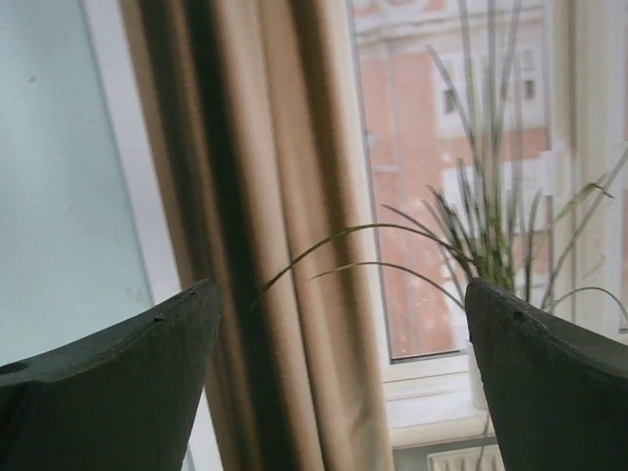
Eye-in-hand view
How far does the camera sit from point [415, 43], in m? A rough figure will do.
0.22 metres.
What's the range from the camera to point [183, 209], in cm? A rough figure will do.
24 centimetres.
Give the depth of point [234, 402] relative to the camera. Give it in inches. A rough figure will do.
10 inches.
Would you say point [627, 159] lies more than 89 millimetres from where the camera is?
Yep.
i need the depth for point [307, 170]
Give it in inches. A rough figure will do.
9 inches.
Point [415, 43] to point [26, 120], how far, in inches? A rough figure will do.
8 inches.
